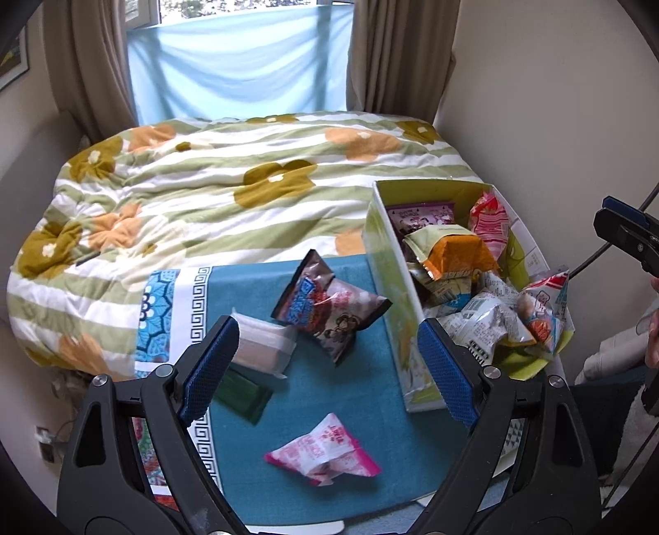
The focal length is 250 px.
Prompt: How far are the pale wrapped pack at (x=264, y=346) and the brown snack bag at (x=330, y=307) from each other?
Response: 9.6 centimetres

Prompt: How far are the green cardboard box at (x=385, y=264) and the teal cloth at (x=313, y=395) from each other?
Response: 19.0 centimetres

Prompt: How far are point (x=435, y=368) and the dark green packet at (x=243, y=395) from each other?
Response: 27.5 centimetres

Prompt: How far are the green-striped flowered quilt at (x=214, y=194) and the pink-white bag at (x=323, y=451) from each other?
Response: 73.7 centimetres

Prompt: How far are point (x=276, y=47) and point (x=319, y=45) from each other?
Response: 21.9 centimetres

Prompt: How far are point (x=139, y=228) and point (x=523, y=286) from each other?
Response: 96.1 centimetres

